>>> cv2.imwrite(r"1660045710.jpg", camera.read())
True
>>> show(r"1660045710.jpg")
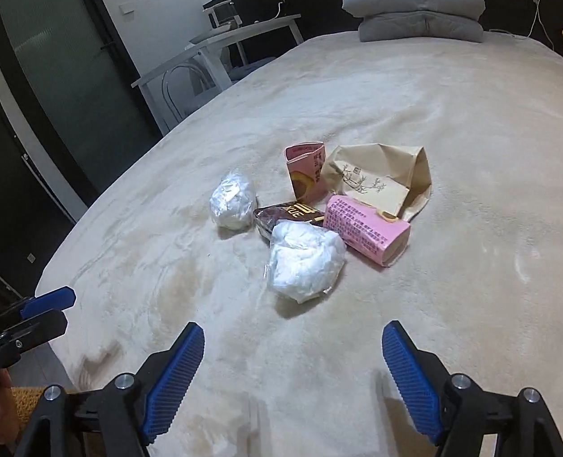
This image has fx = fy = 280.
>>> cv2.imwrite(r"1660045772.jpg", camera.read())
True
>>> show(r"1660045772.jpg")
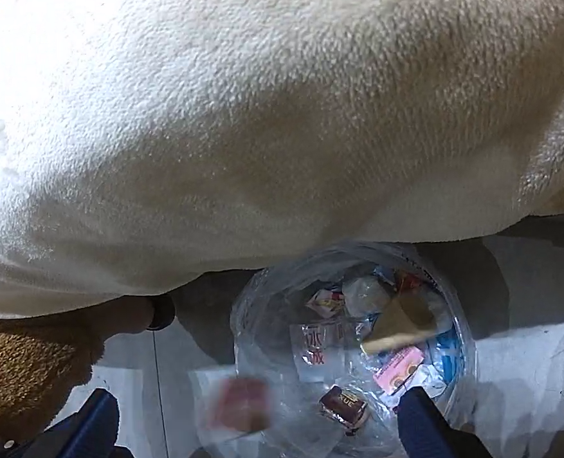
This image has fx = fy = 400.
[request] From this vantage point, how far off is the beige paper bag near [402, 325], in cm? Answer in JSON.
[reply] {"estimate_cm": 44.4}
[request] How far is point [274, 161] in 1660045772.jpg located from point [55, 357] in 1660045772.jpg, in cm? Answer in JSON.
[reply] {"estimate_cm": 34.8}
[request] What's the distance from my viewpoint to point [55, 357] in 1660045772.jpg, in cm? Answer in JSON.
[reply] {"estimate_cm": 33.6}
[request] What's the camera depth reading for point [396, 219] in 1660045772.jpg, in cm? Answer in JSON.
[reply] {"estimate_cm": 16.5}
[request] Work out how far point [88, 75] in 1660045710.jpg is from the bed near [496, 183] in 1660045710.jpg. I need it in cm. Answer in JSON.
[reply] {"estimate_cm": 168.8}
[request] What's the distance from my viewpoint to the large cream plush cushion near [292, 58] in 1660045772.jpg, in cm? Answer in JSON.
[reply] {"estimate_cm": 8.3}
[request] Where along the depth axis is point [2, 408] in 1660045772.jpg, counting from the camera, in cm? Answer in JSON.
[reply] {"estimate_cm": 25.6}
